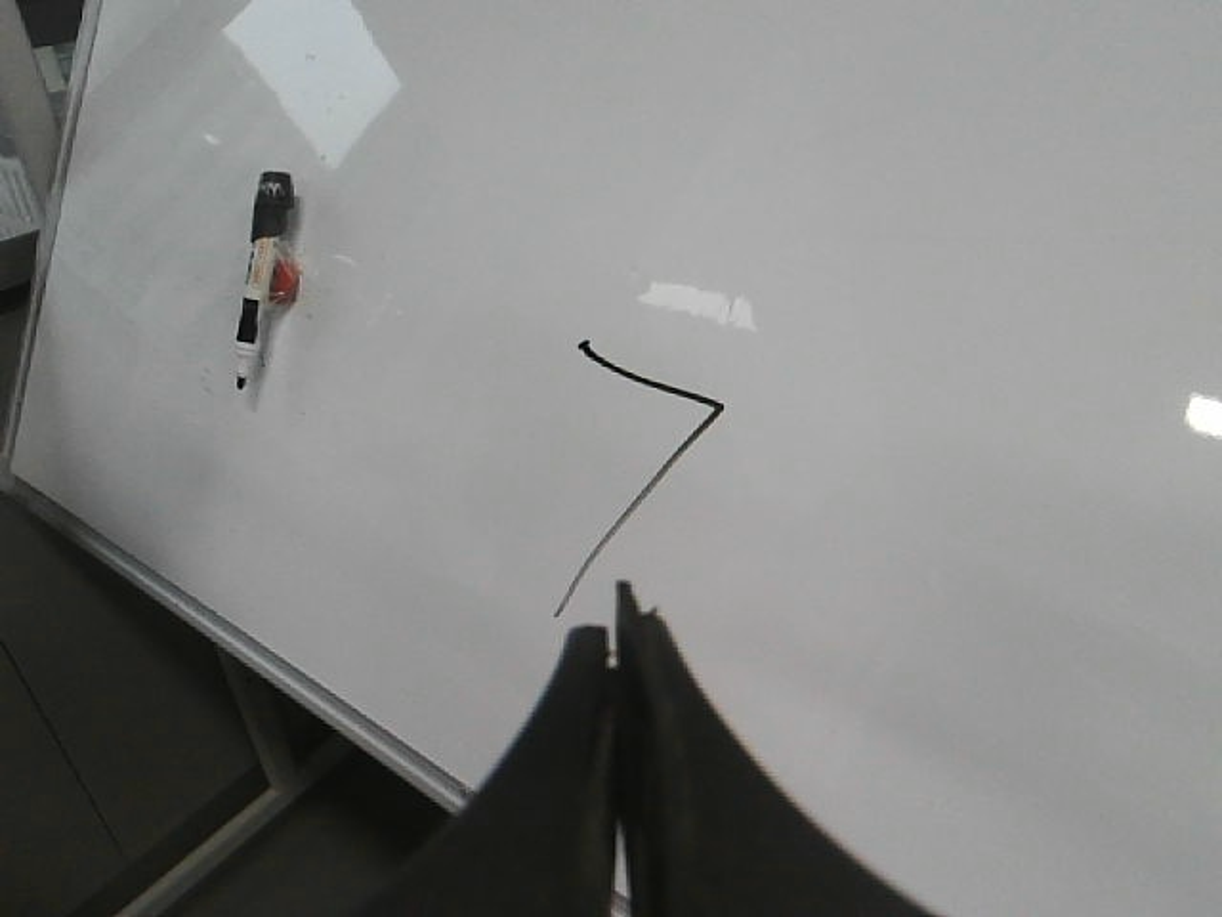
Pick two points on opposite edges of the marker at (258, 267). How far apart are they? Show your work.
True span ≈ 12.5 cm
Endpoints: (237, 360), (280, 172)
Span in pixels = √((280 - 237)² + (360 - 172)²) = 193 px
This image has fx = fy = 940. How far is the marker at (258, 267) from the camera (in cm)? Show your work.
Distance from the camera = focal length · true span / span in pixels = 940 · 12.5 / 193 = 60.9 cm
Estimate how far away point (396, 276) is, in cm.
56.9
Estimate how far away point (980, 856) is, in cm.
36.7
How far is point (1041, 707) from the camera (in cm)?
35.6
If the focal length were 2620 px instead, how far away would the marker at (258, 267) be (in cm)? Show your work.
Distance from the camera = focal length · true span / span in pixels = 2620 · 12.5 / 193 = 169.7 cm
